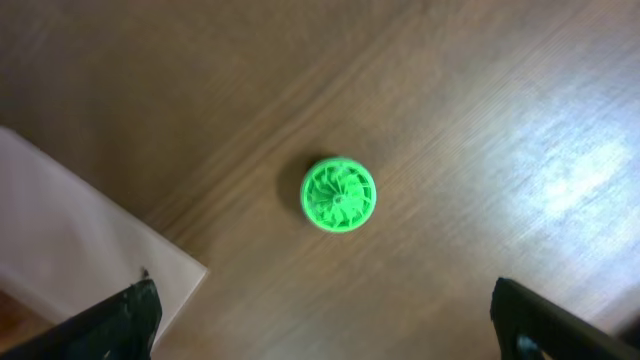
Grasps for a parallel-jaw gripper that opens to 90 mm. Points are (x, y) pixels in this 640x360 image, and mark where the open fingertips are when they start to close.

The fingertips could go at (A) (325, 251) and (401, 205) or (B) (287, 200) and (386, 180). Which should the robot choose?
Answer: B

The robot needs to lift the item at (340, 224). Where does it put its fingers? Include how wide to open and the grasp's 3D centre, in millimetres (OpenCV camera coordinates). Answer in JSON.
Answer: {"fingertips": [[289, 205], [385, 177]], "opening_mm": 73, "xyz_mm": [14, 9, 238]}

